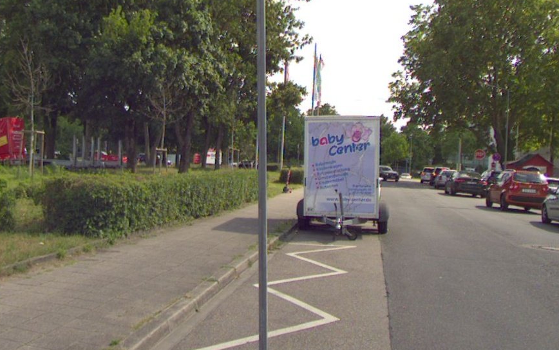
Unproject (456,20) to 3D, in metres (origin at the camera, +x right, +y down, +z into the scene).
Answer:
(15.31, -13.13, 59.76)

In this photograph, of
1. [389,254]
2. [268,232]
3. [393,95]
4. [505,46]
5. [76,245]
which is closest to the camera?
[76,245]

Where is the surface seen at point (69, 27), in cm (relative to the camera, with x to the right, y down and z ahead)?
(-1003, -682, 2930)

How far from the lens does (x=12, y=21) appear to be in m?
49.1

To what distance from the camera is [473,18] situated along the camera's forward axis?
57.4 metres

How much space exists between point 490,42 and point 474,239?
48768 millimetres

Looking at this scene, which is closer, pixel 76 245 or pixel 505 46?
pixel 76 245

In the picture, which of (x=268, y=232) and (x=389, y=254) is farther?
(x=268, y=232)

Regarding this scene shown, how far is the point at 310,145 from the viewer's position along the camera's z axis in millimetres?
14158

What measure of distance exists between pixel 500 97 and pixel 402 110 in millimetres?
11129

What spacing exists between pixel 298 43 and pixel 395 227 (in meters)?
23.1

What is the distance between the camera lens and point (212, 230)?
12.6 meters

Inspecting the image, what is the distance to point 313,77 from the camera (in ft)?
197

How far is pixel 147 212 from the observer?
446 inches

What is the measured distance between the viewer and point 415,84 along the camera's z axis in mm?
71305

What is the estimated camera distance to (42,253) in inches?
302

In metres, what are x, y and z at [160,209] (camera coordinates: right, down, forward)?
(-2.26, 0.64, 11.96)

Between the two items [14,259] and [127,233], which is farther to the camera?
[127,233]

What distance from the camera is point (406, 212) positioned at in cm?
2146

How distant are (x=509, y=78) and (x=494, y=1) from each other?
9775mm

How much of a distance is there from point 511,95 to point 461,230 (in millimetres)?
46651

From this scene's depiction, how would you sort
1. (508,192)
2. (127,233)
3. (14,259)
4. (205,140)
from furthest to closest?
1. (205,140)
2. (508,192)
3. (127,233)
4. (14,259)

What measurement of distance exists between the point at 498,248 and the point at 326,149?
377 cm
